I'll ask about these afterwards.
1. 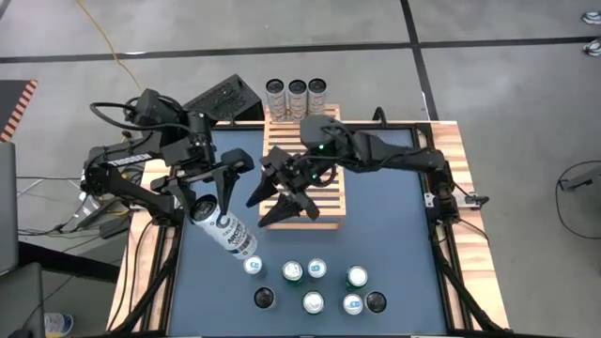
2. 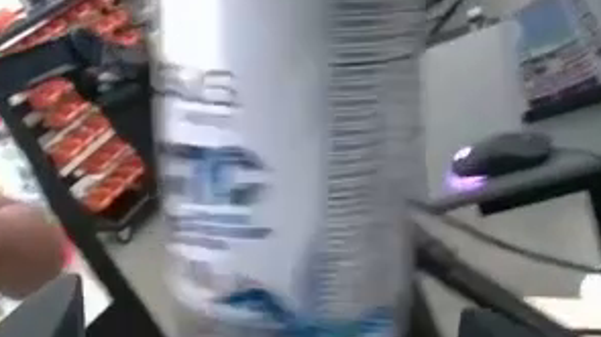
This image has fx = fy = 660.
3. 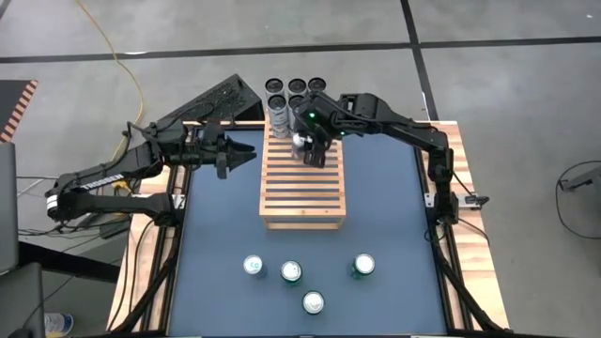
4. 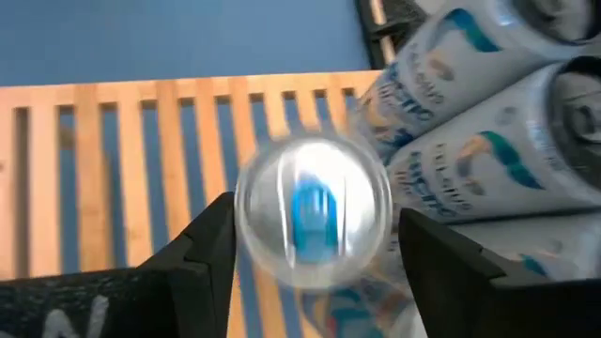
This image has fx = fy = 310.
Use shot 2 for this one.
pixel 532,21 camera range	1220 millimeters.
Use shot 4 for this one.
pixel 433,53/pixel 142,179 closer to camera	Pixel 433,53.
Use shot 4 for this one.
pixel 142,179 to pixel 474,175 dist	203 millimeters.
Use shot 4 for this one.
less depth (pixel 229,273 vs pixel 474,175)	Pixel 229,273.
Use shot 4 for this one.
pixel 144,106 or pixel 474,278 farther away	Pixel 144,106.
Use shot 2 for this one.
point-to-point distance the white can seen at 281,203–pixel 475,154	809 millimeters.
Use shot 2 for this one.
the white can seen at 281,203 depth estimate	149 millimeters.
